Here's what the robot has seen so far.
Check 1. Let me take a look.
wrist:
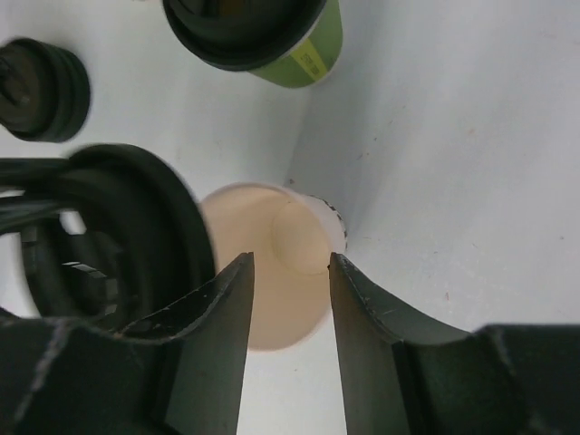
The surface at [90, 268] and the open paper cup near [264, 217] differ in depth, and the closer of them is the surface at [90, 268].
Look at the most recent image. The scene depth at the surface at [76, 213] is 12.0 cm.
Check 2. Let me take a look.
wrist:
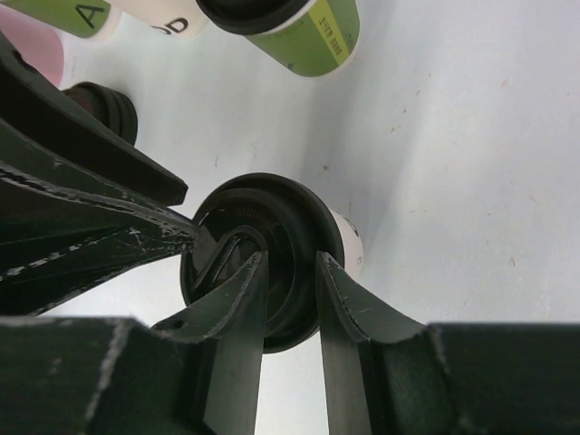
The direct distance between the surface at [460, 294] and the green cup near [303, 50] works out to 19.3 cm.
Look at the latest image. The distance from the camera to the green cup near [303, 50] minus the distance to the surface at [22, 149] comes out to 13.3 cm.
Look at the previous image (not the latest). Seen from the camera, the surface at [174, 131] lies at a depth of 30.8 cm.
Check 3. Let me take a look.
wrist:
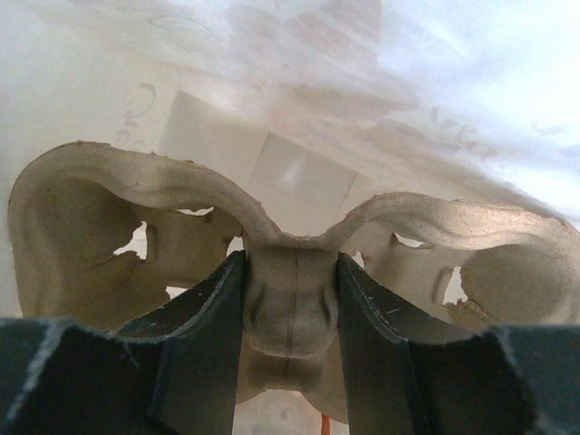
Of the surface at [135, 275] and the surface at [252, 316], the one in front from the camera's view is the surface at [252, 316].
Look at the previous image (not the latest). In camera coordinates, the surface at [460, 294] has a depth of 23.9 cm.
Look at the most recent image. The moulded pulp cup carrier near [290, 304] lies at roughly 12.1 cm from the camera.
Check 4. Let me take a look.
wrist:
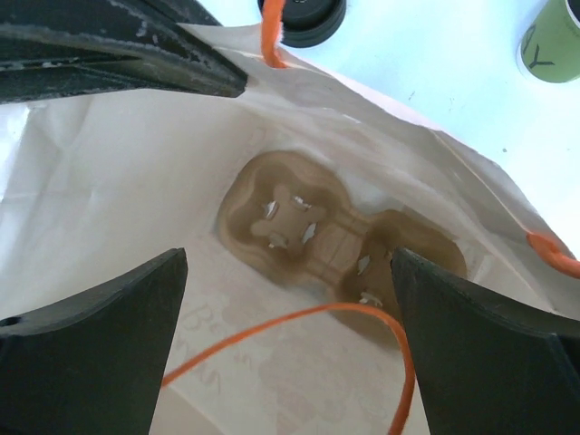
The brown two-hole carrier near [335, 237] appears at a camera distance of 34.9 cm.
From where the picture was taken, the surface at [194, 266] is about 37.7 cm away.
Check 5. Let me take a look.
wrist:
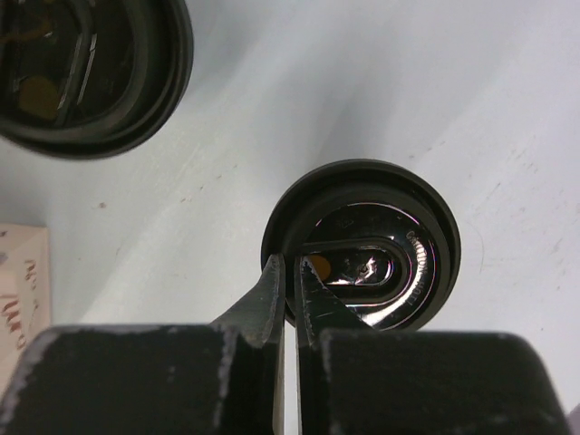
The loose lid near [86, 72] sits 12.1 cm from the camera.
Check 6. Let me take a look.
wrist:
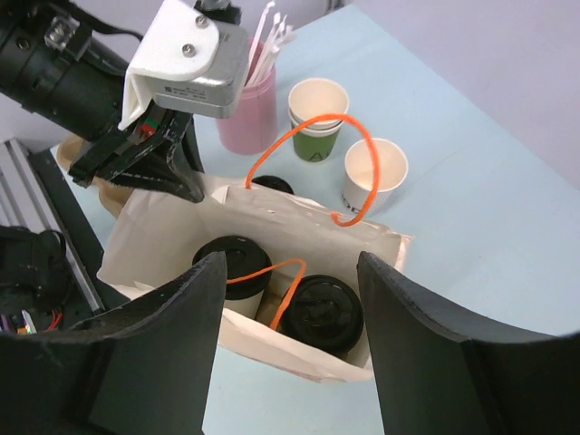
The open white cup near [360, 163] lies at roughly 49.6 cm from the camera.
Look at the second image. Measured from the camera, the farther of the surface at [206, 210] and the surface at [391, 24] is the surface at [391, 24].
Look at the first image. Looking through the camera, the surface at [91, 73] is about 32.6 cm away.
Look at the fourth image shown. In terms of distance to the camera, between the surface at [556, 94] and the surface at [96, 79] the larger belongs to the surface at [556, 94].
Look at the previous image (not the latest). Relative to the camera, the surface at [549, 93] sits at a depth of 27.7 cm.
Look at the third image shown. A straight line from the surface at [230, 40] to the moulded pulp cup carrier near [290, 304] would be 18.1 cm long.
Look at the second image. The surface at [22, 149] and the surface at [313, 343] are 23.5 cm apart.
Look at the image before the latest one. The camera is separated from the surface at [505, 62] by 26.4 cm.
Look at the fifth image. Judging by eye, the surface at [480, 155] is 28.5 cm from the camera.
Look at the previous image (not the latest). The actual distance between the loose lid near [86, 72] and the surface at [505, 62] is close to 28.0 cm.
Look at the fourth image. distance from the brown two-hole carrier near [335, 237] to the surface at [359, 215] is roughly 3.2 cm
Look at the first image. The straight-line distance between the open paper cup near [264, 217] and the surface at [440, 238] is 13.3 cm.
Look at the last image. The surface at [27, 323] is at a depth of 49.3 cm.
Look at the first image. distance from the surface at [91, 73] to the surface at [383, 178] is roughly 28.3 cm
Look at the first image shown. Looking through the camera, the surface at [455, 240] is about 25.2 cm away.
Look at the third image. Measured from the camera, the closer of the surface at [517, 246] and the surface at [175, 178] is the surface at [175, 178].
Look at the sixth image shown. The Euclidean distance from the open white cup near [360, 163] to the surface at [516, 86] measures 33.2 cm.
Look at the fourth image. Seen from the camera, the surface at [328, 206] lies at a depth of 35.0 cm.
